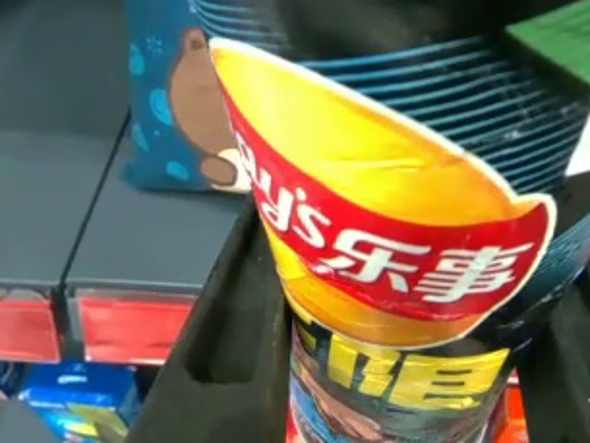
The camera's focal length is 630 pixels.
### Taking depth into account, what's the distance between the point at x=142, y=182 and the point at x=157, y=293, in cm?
Approximately 7.0 centimeters

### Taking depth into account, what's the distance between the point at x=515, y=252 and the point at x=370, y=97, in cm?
Approximately 2.6 centimeters

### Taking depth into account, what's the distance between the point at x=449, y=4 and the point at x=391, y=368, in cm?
Approximately 5.7 centimeters

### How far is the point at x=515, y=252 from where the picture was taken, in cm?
Approximately 6.6 centimeters

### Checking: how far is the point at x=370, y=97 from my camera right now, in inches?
Approximately 2.0 inches

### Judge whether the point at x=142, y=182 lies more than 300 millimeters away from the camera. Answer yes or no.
Yes

